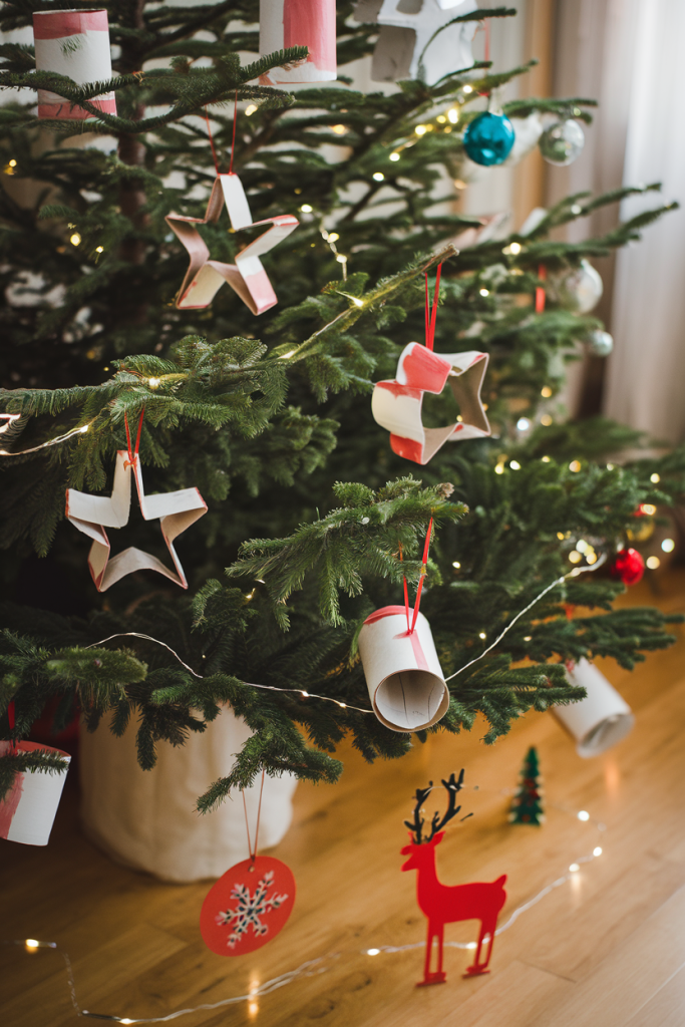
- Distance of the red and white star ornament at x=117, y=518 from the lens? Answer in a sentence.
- The red and white star ornament at x=117, y=518 sits 69.4 centimetres from the camera.
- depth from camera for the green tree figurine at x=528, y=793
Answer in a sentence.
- The green tree figurine at x=528, y=793 has a depth from the camera of 96.8 centimetres.
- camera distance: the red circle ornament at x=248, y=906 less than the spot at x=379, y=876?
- Yes.
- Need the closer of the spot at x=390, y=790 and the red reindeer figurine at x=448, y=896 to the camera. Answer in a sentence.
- For the spot at x=390, y=790 versus the red reindeer figurine at x=448, y=896, closer to the camera is the red reindeer figurine at x=448, y=896.
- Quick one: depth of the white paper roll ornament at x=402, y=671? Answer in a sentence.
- The white paper roll ornament at x=402, y=671 appears at a camera distance of 69.9 centimetres.
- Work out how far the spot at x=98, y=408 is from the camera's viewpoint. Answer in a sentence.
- The spot at x=98, y=408 sits 66.2 centimetres from the camera.
